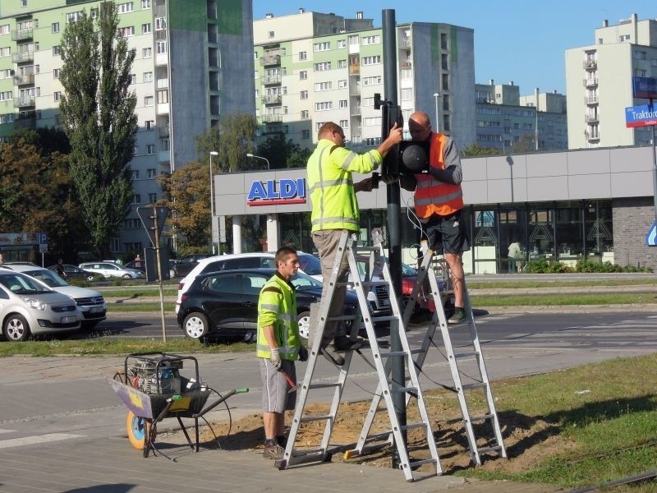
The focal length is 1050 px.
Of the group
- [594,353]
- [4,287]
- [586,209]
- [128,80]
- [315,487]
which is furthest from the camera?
[128,80]

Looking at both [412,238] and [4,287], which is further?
[412,238]

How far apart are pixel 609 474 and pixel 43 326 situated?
64.8 ft

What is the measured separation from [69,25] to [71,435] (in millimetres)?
70835

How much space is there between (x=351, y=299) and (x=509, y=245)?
31331 millimetres

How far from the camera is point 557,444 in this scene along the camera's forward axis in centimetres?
899

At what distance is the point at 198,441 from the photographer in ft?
32.3

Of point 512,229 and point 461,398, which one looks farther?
point 512,229

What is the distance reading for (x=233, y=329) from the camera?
22.3 m

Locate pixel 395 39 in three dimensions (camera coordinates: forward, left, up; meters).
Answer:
(8.77, -0.56, 1.73)

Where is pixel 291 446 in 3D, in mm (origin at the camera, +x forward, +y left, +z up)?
(8523, 304, -1625)

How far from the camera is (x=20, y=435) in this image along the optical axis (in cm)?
1120

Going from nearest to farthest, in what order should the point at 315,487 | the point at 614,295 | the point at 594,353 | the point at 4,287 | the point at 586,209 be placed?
the point at 315,487 < the point at 594,353 < the point at 4,287 < the point at 614,295 < the point at 586,209

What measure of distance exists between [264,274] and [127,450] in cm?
1314

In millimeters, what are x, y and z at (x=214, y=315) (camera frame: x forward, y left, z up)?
(22547, 2445, -1492)

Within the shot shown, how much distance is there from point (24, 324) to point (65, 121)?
5664 centimetres

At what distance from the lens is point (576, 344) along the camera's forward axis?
1952 cm

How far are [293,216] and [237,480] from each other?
5161cm

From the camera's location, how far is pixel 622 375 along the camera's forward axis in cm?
1303

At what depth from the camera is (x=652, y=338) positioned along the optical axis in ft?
65.3

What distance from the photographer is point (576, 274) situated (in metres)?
45.4

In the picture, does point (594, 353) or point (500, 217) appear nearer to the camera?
point (594, 353)

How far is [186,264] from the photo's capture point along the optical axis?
2591 inches
